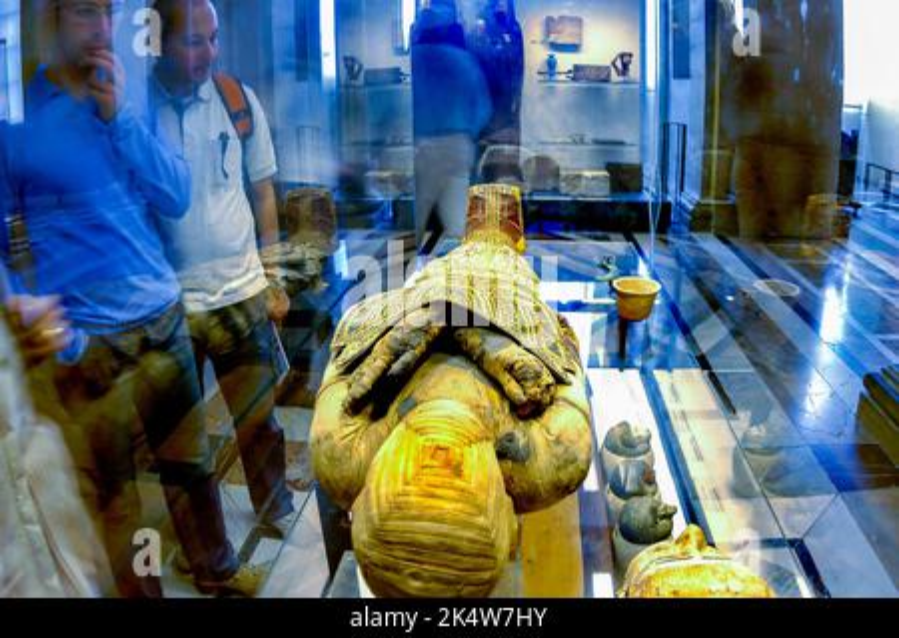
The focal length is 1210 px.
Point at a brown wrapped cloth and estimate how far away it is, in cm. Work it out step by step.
Pixel: (452, 415)
Opposite edges: (408, 595), (508, 187)
Apparent size = √((508 − 408)² + (595 − 187)²) = 420 px
True size ≈ 65.0 cm
Distance = focal length × true size ÷ apparent size = 1210 × 65.0 ÷ 420 = 187.3 cm
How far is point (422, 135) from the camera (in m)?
2.568
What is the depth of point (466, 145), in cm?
261.1
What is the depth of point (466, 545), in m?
1.617
